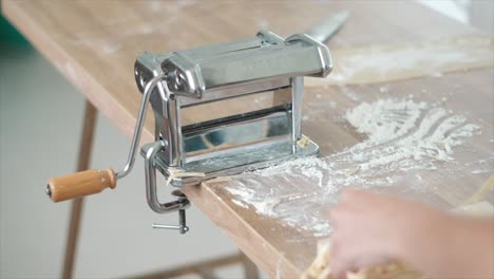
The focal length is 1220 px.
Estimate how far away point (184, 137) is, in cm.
130.8
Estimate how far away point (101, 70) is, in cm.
158.5
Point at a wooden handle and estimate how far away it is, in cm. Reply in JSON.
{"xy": [80, 184], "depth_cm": 128.0}
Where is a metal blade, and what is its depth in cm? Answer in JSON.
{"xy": [328, 26], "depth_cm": 171.2}
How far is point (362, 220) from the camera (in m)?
1.036
